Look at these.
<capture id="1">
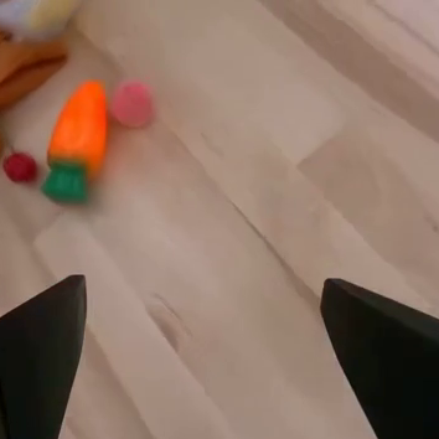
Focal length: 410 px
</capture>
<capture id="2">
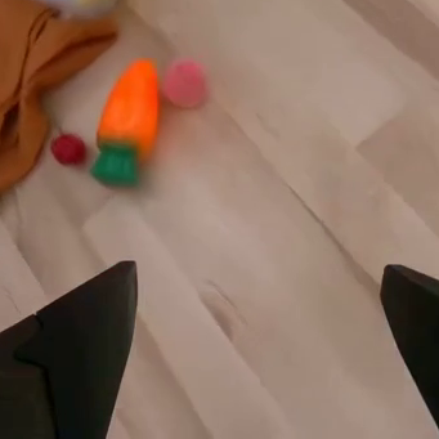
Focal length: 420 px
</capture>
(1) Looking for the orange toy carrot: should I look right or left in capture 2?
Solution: left
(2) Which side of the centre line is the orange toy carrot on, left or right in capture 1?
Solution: left
